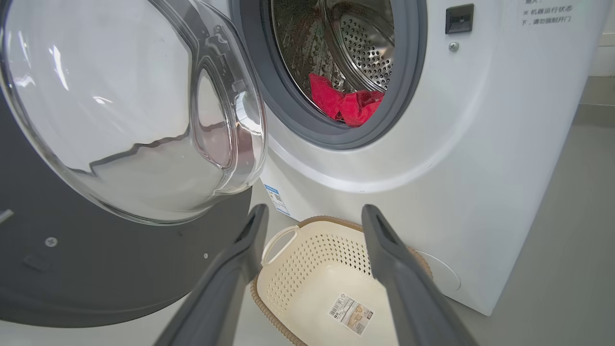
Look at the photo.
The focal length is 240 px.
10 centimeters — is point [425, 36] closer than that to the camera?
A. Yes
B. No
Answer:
B. No
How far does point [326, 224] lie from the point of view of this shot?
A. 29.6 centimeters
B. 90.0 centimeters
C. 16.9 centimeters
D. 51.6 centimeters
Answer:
D. 51.6 centimeters
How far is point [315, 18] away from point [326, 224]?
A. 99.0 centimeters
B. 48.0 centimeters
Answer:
B. 48.0 centimeters
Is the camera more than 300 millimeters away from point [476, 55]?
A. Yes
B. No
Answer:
B. No
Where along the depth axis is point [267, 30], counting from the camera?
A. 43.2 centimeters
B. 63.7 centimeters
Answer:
A. 43.2 centimeters
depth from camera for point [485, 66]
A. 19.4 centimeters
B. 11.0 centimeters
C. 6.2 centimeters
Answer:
A. 19.4 centimeters
